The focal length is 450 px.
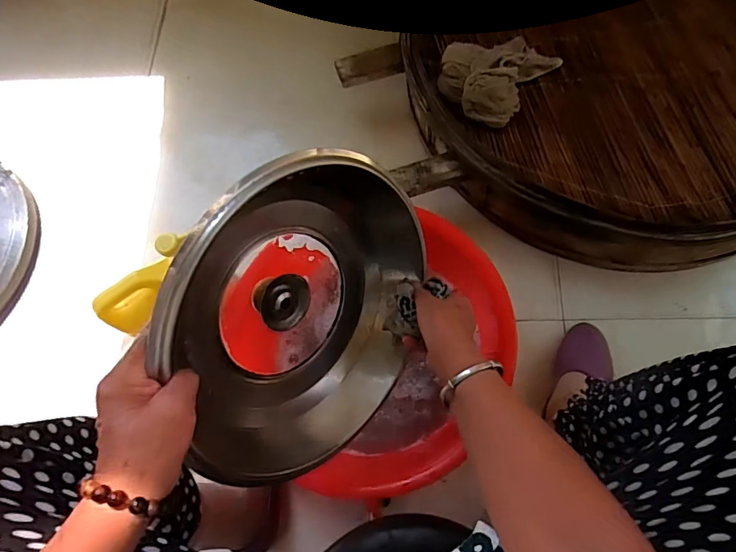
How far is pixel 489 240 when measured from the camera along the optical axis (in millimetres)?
772

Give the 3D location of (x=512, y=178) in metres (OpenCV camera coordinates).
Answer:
(0.214, -0.142, 0.639)

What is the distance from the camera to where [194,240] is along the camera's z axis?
1.121ft

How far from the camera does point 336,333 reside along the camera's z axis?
0.561m

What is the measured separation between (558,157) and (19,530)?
70.7 centimetres

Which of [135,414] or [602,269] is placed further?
[602,269]

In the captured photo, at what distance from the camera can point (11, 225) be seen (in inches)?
33.22

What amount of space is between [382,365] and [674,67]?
0.629 m

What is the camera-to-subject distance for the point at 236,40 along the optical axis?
0.911 meters

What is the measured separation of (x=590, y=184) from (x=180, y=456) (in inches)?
23.95

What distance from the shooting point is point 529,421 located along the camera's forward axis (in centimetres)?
33.5

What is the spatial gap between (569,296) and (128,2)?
107.4 centimetres

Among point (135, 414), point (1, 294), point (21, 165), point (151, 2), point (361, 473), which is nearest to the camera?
point (135, 414)

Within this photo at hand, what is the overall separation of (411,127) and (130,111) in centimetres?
54.7

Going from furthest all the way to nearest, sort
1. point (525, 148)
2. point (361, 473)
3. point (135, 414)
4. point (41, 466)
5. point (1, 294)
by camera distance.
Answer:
point (1, 294), point (525, 148), point (361, 473), point (41, 466), point (135, 414)

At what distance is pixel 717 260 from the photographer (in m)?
0.658

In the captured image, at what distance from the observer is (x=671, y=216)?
0.596 meters

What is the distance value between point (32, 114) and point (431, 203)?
0.763 metres

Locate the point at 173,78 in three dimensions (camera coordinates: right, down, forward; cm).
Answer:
(-37.2, -38.2, 92.1)

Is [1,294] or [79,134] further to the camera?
[79,134]

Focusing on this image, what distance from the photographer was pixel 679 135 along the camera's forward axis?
0.623 m

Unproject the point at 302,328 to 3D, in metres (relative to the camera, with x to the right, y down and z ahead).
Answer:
(-0.100, 0.083, 0.728)

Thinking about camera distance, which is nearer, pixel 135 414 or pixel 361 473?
pixel 135 414
